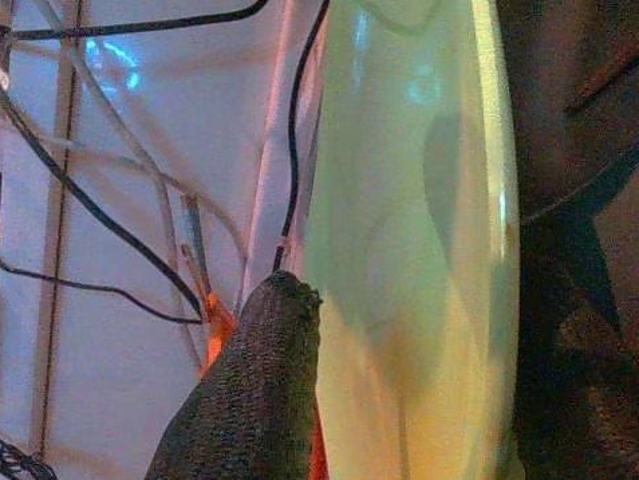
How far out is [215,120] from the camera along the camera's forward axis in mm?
470

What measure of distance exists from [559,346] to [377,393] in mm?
101

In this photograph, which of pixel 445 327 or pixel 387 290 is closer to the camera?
pixel 445 327

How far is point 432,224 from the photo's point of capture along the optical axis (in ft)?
0.41

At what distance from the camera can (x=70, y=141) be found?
17.40 inches

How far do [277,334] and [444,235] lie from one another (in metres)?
0.05

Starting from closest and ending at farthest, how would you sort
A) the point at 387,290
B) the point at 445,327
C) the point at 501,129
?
the point at 501,129
the point at 445,327
the point at 387,290

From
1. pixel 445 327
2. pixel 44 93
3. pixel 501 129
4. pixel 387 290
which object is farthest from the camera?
pixel 44 93

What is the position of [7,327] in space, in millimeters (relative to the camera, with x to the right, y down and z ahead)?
(-255, 73, 463)

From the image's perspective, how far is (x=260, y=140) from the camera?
1.579 ft

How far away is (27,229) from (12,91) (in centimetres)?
10.6

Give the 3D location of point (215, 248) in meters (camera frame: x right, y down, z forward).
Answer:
(-0.091, 0.009, 0.489)

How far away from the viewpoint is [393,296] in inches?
5.84

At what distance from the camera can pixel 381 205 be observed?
158 mm

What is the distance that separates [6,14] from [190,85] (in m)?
0.13

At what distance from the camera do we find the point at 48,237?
1.494 ft

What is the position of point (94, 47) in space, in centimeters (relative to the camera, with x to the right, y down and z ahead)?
(-17.3, -14.8, 43.9)

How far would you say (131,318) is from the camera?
48.8 centimetres

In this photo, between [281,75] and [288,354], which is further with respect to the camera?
[281,75]

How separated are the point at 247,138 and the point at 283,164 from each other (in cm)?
3.8

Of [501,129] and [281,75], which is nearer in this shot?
[501,129]

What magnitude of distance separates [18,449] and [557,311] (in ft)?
1.73

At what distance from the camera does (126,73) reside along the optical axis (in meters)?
0.45
